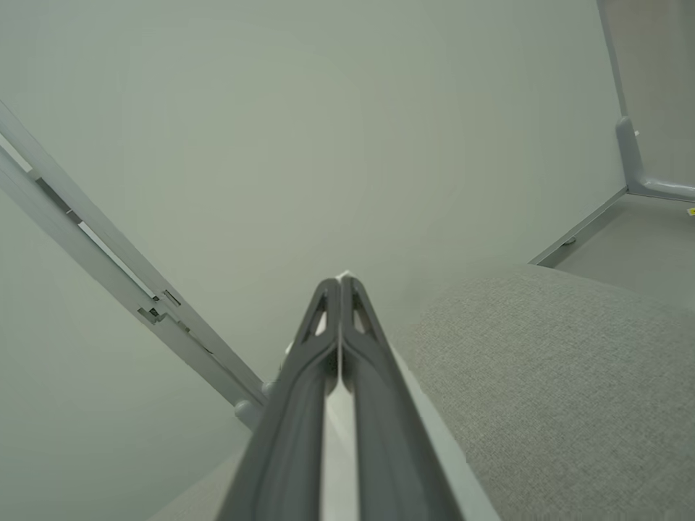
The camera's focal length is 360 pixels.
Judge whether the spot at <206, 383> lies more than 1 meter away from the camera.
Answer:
No.
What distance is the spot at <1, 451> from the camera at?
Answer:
0.522 meters.
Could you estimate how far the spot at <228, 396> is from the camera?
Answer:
0.652 meters.
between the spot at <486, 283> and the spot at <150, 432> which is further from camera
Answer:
The spot at <150, 432>.
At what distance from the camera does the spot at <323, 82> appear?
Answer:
0.543 meters.
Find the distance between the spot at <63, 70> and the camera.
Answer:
0.419 meters.
